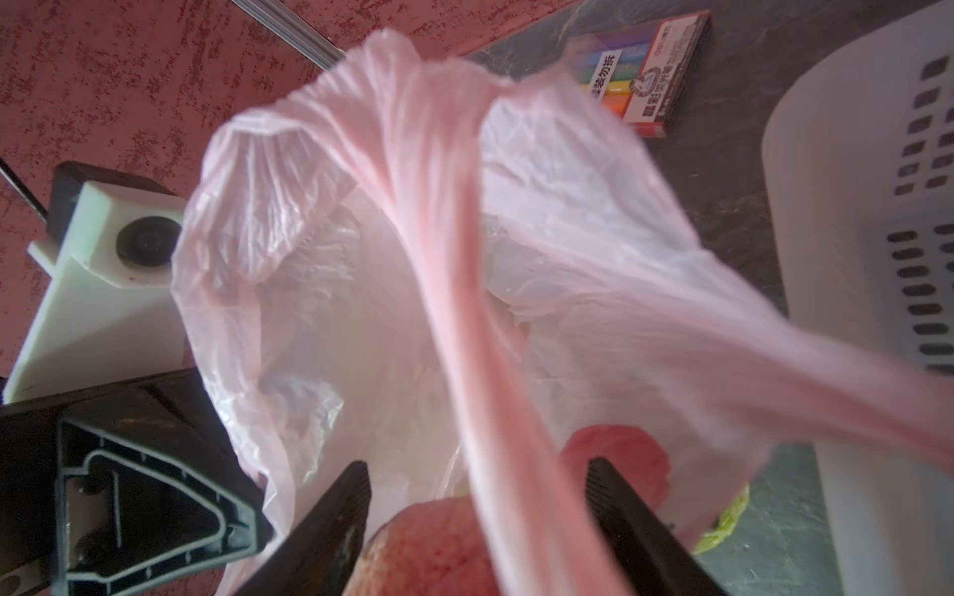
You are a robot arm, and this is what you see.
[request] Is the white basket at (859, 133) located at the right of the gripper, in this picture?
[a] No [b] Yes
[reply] b
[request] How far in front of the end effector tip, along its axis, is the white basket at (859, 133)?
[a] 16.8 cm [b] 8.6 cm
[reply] b
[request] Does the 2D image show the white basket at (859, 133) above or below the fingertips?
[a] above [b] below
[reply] a
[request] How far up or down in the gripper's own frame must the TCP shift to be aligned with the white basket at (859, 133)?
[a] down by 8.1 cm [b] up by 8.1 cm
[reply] b
